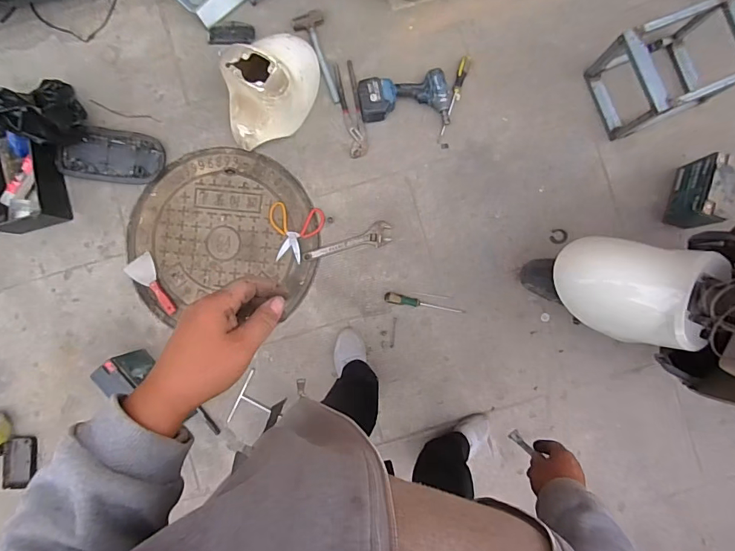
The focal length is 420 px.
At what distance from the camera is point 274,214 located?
4.216 ft

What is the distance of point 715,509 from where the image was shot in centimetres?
130.0

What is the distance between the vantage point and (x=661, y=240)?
1.280 metres

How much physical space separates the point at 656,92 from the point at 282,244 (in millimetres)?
1067

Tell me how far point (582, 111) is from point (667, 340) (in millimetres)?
756

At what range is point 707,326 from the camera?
800 mm

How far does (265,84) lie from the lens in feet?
3.622

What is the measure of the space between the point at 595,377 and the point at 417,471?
64.1cm

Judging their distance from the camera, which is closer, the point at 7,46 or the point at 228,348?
the point at 228,348

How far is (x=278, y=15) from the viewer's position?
1.281 metres

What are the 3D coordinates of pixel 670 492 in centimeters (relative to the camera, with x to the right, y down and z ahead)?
(92.6, 66.5, 128.5)

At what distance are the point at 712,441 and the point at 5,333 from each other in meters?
2.141

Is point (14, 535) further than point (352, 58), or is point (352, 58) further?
point (352, 58)

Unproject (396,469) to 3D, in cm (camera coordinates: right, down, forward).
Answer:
(8.8, 57.9, 126.5)

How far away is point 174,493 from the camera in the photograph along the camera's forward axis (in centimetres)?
33.1

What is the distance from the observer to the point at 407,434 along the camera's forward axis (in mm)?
1277

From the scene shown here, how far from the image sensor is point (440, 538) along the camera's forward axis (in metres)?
0.231

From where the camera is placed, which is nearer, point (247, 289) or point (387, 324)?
point (247, 289)

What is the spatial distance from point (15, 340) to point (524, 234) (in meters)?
1.544

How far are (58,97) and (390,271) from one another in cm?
110.0

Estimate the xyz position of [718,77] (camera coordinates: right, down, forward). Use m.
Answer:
(0.919, -0.518, 1.095)
